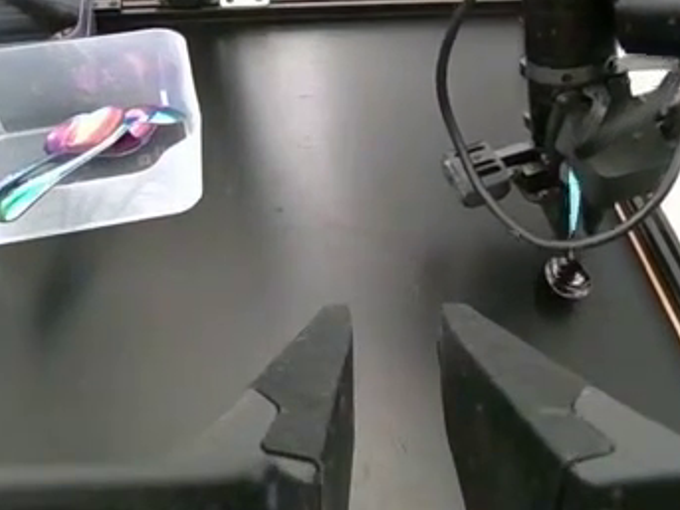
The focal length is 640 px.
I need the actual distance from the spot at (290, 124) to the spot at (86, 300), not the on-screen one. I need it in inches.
~9.4 in
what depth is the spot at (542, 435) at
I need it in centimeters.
~6.6 cm
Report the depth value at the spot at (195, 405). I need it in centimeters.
~42.0 cm
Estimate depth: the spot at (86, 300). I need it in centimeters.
~46.1 cm
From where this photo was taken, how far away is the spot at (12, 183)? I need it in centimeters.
~43.9 cm
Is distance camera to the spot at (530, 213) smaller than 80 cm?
Yes
